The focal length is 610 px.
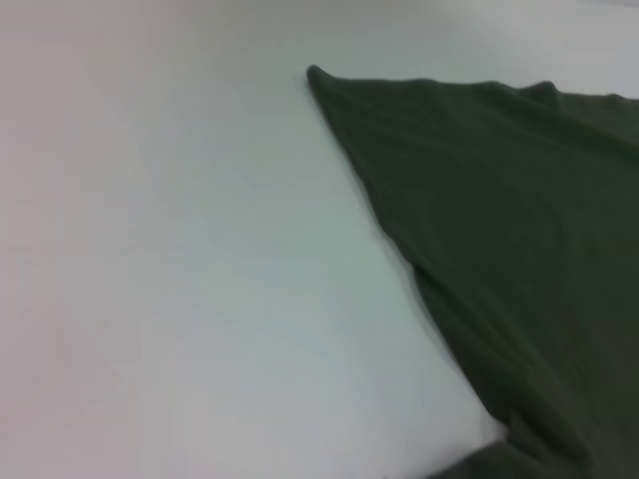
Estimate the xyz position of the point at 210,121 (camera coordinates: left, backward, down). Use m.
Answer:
(0.083, -0.496, -0.099)

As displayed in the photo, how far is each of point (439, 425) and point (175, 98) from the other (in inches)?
13.84

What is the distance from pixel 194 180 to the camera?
0.43 meters

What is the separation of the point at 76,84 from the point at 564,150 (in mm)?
429

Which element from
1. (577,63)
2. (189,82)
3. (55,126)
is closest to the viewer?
(55,126)

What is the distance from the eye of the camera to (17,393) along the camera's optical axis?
279mm

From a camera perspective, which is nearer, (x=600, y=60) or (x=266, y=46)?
(x=266, y=46)

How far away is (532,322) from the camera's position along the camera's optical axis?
364mm

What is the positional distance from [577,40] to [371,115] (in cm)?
43.5

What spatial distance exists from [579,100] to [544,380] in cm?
43.2

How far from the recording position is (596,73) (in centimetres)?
73.3

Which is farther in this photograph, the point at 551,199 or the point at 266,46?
the point at 266,46

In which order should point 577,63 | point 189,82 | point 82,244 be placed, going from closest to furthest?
point 82,244, point 189,82, point 577,63

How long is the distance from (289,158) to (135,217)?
0.14m

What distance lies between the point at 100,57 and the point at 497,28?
515 millimetres

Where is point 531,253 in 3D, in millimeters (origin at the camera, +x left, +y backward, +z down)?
(-151, -423, 8)

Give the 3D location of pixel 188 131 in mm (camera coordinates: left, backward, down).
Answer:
(98, -480, -88)

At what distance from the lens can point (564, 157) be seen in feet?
1.79

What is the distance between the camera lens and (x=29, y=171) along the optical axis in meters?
0.41

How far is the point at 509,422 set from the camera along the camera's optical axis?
0.31 metres

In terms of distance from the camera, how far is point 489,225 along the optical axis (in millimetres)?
444

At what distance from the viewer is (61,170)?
41.3cm

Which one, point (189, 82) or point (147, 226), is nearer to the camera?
point (147, 226)
